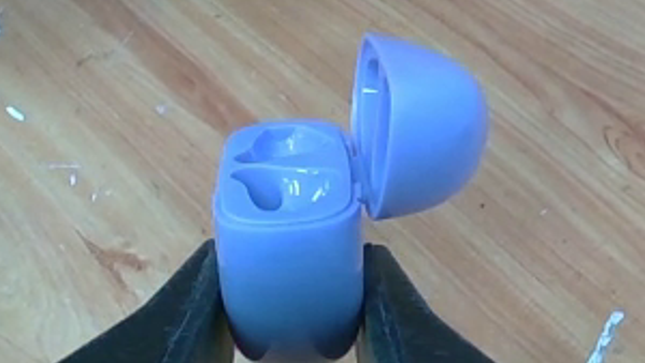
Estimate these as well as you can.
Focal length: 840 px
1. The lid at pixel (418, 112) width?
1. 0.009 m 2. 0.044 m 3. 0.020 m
3
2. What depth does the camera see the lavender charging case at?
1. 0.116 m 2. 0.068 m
1
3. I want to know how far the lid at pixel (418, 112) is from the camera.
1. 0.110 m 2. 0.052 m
1
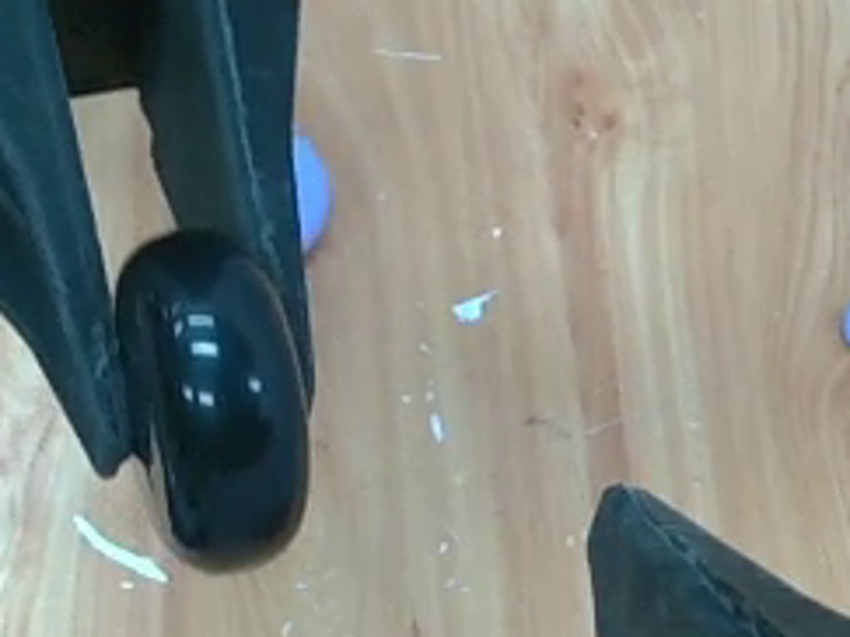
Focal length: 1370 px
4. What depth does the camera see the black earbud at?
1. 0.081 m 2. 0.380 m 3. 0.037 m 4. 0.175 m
4
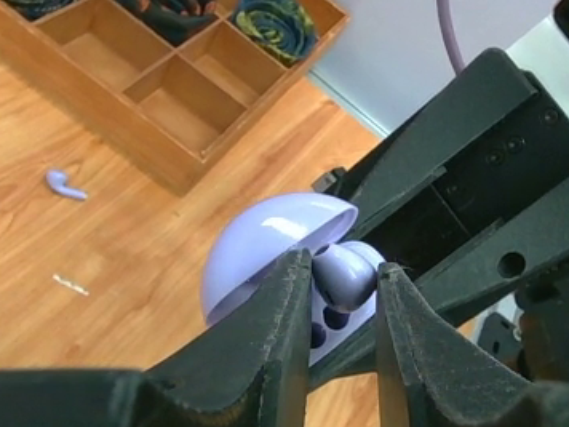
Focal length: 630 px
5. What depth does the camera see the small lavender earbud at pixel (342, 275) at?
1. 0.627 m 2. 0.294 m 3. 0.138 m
3
